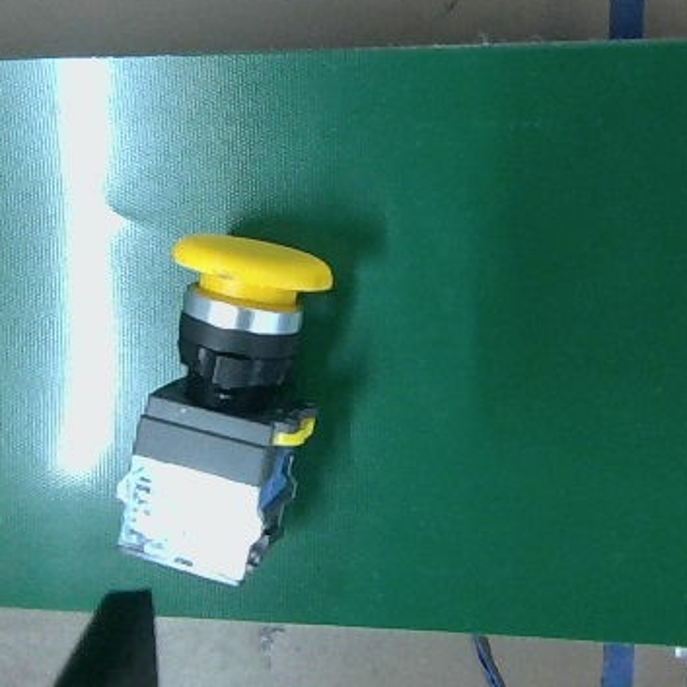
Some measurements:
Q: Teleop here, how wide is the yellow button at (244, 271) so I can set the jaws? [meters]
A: 0.015 m
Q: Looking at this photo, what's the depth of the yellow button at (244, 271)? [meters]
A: 0.209 m
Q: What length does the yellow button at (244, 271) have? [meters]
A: 0.038 m
